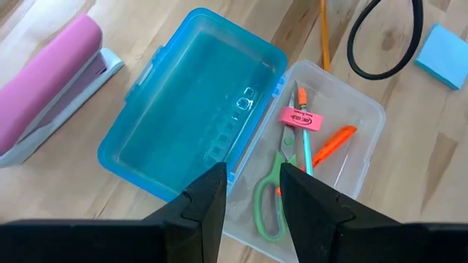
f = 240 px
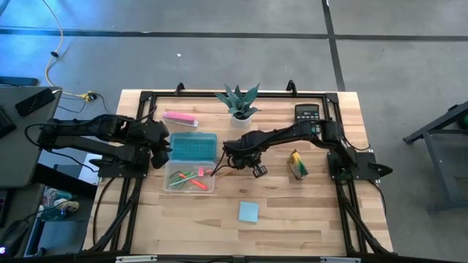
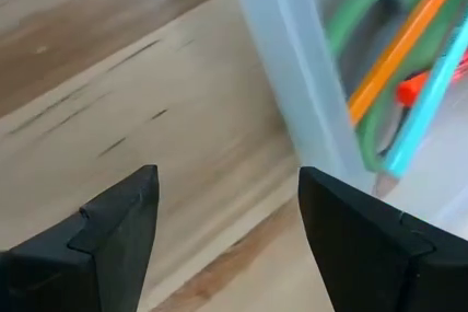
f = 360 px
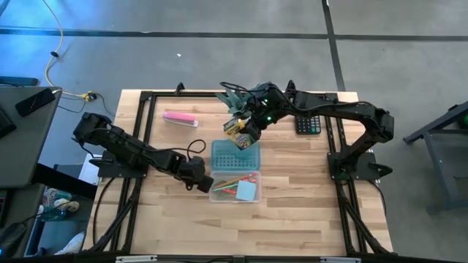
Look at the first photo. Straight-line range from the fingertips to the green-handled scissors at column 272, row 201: 196 mm.
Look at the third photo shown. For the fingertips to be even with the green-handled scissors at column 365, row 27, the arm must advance 49 mm.
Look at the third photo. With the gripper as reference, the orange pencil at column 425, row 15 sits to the right.
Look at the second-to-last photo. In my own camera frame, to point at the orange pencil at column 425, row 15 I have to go up.
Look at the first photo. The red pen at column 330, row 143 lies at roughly 303 mm from the camera.
